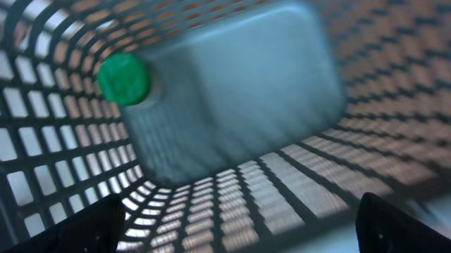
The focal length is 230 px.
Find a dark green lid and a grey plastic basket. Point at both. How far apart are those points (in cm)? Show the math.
Dark green lid: pixel (124, 79), depth ≈ 29.4 cm
Grey plastic basket: pixel (263, 204), depth ≈ 21.8 cm
Gap in the image plane ≈ 21.5 cm
Depth gap = 29.4 − 21.8 = 7.6 cm
Distance = √(gap in the image plane² + depth gap²) = √(21.5² + 7.6²) = 22.8 cm
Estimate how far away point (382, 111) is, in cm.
30.4
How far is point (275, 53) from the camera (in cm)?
38.4
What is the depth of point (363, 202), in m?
0.084
